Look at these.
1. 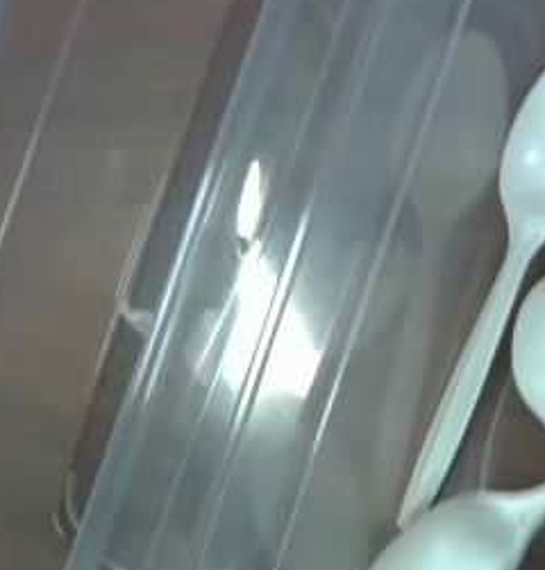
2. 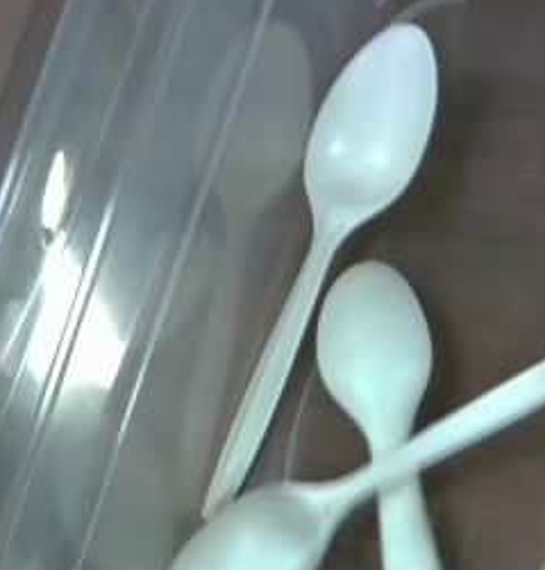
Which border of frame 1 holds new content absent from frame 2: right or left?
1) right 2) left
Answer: 2
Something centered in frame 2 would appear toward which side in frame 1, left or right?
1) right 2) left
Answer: 1
